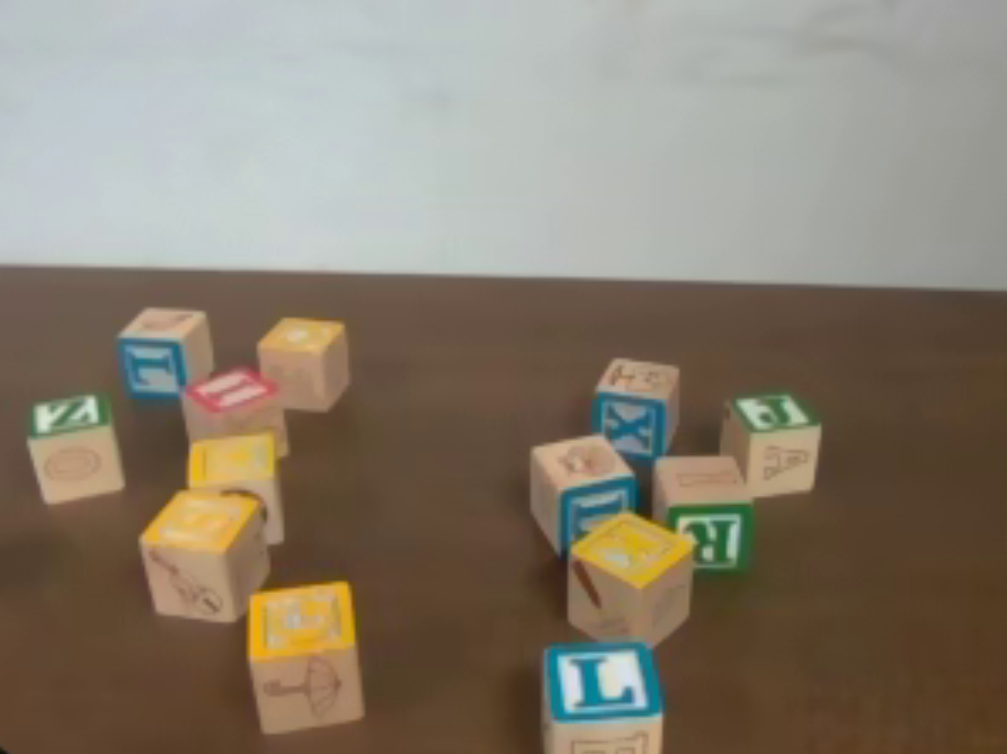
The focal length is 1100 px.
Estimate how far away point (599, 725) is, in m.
0.300
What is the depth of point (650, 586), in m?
0.353
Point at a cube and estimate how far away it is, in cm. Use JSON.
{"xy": [207, 559], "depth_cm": 36.4}
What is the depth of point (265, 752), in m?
0.325
